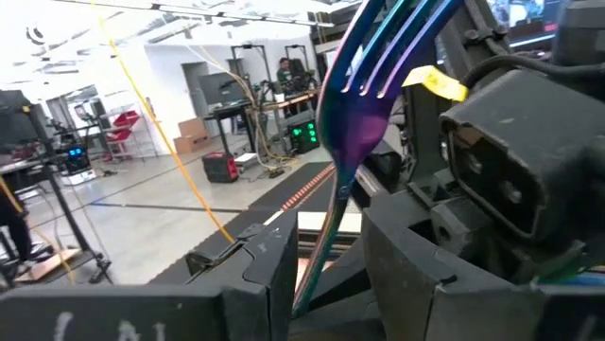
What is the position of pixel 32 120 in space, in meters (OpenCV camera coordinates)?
(-2.132, -0.413, 2.369)

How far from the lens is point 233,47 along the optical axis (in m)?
5.404

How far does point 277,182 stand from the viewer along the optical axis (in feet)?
12.796

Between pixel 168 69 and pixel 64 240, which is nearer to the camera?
pixel 64 240

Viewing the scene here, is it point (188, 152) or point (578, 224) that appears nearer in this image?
point (578, 224)

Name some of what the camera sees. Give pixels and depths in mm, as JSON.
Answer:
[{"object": "fork", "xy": [364, 90], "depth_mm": 93}]

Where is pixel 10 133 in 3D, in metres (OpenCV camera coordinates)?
(-2.214, -0.305, 2.281)

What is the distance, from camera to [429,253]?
71mm

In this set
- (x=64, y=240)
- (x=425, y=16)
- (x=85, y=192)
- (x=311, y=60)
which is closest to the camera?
(x=425, y=16)

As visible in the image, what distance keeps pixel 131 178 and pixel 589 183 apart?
19.834 feet

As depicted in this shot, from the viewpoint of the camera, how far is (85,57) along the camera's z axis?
17.016 feet

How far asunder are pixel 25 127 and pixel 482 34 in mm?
3149

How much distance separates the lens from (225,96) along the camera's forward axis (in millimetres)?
4778

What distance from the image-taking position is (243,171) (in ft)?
14.919

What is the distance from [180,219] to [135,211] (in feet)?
3.240

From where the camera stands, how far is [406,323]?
74 millimetres

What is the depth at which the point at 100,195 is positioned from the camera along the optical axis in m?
4.641

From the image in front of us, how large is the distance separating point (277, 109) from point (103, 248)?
3038mm
